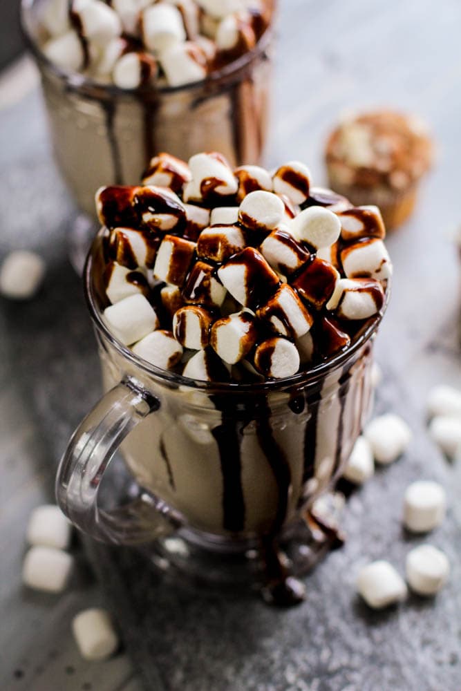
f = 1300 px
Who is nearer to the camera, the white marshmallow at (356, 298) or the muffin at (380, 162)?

The white marshmallow is closest.

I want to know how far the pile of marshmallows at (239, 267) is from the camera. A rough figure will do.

Around 0.32 meters.

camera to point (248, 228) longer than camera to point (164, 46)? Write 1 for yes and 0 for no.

0

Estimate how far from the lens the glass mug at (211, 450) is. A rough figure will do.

The depth is 0.34 meters.

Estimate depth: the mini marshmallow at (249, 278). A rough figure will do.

The depth is 0.32 meters.

